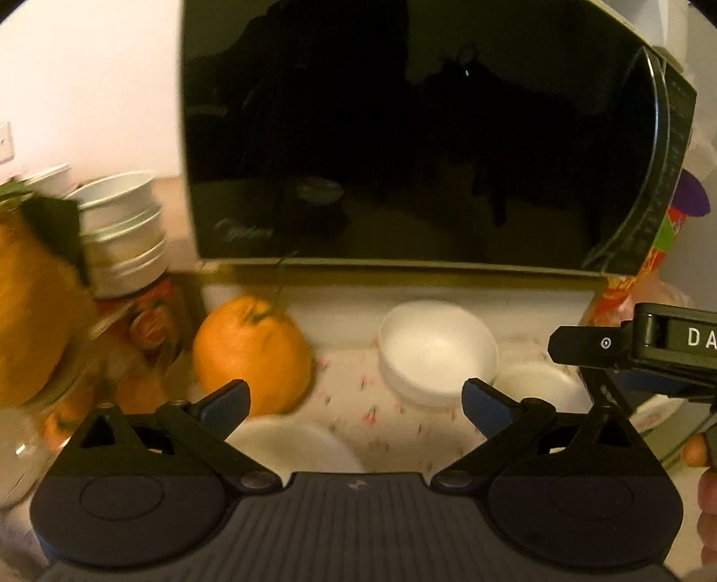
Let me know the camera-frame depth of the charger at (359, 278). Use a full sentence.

I can't see the charger here.

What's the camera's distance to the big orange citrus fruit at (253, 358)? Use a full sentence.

The camera's distance to the big orange citrus fruit at (253, 358) comes out to 21.8 cm.

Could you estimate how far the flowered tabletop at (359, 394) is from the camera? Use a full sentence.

Relative to the camera, the flowered tabletop at (359, 394) sits at a depth of 29.4 cm.

